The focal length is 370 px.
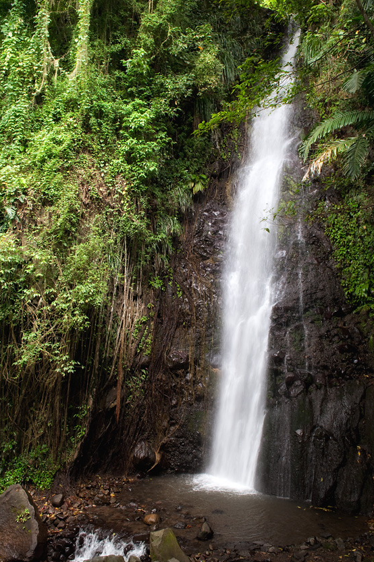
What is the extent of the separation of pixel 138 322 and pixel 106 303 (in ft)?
2.93

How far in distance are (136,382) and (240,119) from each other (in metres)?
5.38

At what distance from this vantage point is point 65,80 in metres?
7.89

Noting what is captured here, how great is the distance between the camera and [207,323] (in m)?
8.32

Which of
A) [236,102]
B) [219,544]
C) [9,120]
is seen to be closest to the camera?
[219,544]

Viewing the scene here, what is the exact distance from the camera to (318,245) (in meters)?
8.07

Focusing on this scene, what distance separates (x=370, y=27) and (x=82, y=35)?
20.2ft

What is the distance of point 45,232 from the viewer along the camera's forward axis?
6580 mm

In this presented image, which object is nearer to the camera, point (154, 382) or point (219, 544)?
point (219, 544)

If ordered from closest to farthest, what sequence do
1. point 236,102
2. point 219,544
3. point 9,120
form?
point 219,544, point 236,102, point 9,120

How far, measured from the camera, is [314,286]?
25.3ft

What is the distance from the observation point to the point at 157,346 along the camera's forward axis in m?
8.19

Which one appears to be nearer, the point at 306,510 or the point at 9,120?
the point at 306,510

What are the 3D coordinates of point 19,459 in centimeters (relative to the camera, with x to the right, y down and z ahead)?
(-276, 293, 618)

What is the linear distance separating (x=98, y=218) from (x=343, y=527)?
21.0ft

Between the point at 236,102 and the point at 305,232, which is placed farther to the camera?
the point at 305,232

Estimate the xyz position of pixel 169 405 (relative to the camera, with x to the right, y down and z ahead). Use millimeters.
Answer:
(-358, 2570, 7782)

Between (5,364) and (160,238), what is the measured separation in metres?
4.15

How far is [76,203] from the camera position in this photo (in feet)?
22.6

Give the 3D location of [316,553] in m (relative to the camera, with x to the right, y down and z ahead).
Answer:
(1.60, 3.35, 4.67)

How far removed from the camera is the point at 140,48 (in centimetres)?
870

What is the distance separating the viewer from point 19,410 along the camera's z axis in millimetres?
6240

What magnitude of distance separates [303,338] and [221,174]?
507 cm
